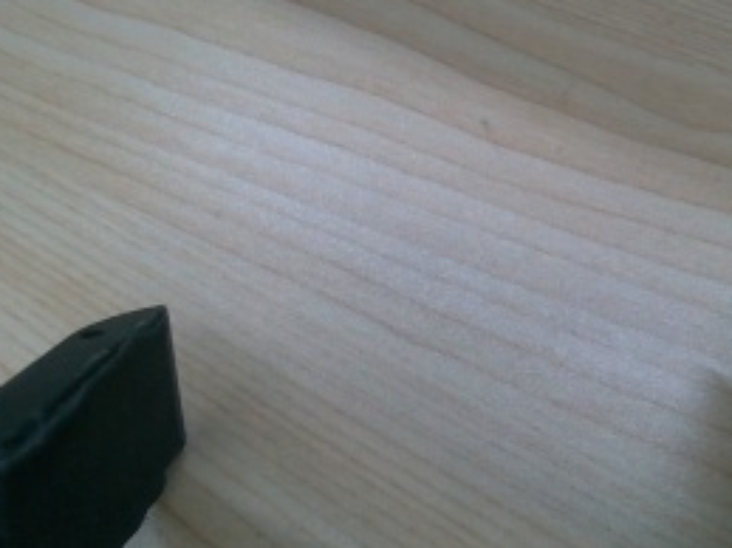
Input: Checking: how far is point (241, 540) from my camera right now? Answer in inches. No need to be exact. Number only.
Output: 4
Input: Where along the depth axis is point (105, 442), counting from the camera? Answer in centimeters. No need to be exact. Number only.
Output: 7
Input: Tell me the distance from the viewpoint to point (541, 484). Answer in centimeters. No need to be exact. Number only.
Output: 9
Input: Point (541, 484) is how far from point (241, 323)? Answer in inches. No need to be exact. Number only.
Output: 2
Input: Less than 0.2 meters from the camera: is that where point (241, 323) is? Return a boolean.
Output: true
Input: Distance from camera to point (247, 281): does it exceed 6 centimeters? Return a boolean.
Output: true
